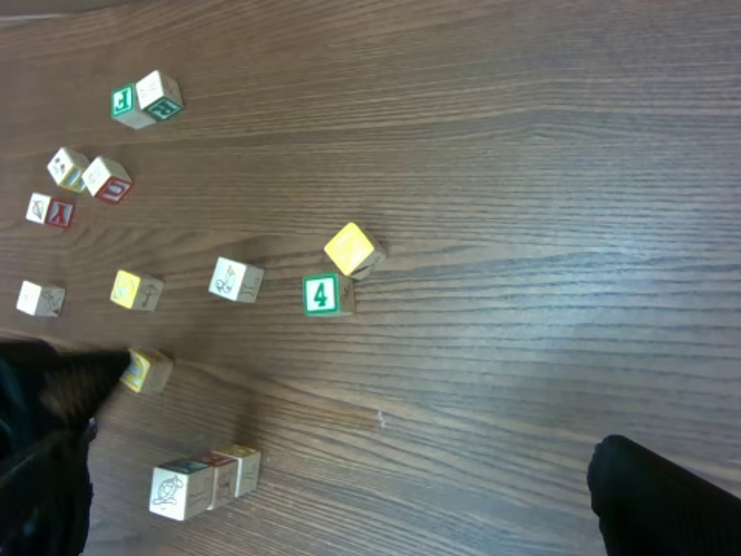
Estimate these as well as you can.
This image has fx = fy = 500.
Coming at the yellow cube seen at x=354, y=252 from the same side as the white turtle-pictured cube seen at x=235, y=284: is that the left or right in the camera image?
left
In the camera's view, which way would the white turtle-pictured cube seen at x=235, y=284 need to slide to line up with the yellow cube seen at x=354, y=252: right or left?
right
